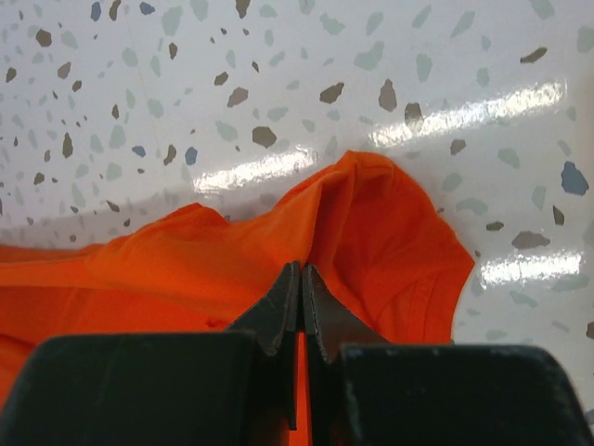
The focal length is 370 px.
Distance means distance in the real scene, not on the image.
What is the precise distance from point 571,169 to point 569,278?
6.8cm

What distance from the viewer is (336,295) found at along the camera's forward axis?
0.264 meters

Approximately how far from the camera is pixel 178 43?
296mm

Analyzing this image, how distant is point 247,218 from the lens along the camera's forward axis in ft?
0.987

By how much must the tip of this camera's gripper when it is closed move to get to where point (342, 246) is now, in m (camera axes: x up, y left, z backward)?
(0.005, -0.028, -0.114)

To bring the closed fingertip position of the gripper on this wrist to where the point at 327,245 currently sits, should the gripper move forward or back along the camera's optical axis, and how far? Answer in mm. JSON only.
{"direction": "forward", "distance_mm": 47}

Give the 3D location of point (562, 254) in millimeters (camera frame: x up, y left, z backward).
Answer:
(-16, -163, -228)

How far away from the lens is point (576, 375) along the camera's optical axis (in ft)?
0.778

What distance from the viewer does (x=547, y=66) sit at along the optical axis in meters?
0.213

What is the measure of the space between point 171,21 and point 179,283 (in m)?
0.227

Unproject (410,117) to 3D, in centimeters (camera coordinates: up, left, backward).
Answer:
(7.5, -7.1, -24.5)

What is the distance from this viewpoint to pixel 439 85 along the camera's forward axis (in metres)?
0.235

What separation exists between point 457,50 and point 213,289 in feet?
0.676

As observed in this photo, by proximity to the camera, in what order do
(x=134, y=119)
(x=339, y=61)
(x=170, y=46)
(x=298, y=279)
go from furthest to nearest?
(x=134, y=119) → (x=170, y=46) → (x=339, y=61) → (x=298, y=279)

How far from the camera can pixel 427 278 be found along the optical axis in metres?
0.253

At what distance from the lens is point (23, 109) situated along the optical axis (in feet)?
1.219

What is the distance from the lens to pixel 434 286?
0.828 ft

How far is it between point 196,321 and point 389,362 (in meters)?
0.315

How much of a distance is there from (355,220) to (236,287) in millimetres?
109

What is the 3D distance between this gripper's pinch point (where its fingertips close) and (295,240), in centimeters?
2.3

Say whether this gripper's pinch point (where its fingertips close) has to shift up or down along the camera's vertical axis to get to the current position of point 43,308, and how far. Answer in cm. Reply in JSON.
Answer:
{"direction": "down", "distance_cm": 7.1}

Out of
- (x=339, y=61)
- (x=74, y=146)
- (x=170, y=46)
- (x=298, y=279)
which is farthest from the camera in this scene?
(x=74, y=146)

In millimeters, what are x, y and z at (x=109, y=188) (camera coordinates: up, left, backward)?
(39, 187, -349)

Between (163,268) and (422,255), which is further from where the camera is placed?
(422,255)

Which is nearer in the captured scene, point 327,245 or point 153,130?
point 327,245

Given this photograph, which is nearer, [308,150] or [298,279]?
[298,279]

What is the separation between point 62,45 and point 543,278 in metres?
0.445
